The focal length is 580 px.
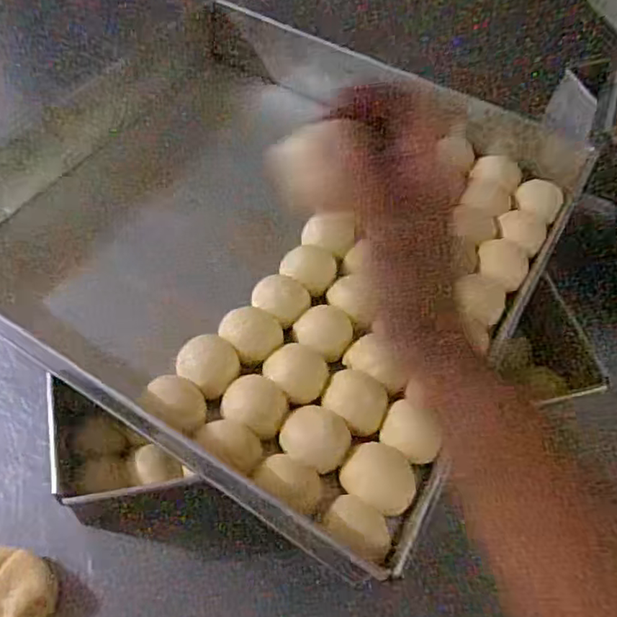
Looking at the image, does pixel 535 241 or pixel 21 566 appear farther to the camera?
pixel 535 241

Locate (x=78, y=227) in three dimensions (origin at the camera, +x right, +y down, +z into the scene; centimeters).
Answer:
(-21.2, -7.4, 51.3)

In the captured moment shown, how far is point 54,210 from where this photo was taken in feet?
1.641

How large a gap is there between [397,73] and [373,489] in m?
0.399

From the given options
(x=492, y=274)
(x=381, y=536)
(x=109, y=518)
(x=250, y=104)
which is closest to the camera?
(x=381, y=536)

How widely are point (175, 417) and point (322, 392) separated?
103mm

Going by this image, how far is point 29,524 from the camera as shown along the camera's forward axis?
0.392 metres

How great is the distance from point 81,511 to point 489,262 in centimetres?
36.6

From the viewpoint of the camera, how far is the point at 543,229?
1.658 ft

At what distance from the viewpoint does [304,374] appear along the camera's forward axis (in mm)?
407

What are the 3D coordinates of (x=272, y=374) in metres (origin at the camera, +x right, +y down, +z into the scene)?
(-0.026, 0.046, 0.403)

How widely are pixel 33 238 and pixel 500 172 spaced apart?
42.0 cm

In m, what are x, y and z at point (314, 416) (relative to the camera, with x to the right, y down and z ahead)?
(0.003, 0.072, 0.385)

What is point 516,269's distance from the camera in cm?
48.0

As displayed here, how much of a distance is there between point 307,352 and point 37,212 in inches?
10.98

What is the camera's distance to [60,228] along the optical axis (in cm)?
50.4

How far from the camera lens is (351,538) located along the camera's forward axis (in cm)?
34.7

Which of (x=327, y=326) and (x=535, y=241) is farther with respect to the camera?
(x=535, y=241)

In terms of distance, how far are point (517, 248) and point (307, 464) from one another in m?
0.260

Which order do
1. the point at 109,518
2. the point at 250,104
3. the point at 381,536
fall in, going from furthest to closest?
the point at 250,104, the point at 109,518, the point at 381,536

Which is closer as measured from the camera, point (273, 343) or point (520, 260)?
point (273, 343)

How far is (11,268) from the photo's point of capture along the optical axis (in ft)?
1.561

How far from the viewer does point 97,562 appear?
1.252 ft
